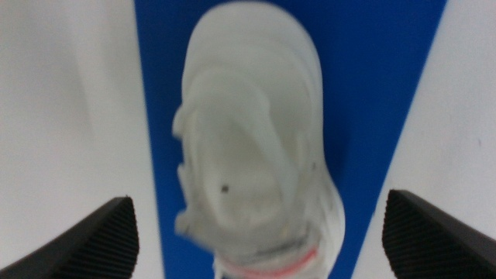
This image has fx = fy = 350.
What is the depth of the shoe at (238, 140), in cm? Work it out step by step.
Real span ≈ 5.3 cm
Endpoints: (181, 142), (322, 139)
Span in pixels = sqrt((322 - 181)^2 + (142 - 139)^2) = 141 px
Distance from the camera = focal length * real span / span in pixels = 350 * 5.3 / 141 = 13.2 cm
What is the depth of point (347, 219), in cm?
14.6
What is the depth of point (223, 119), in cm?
12.5
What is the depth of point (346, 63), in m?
0.119
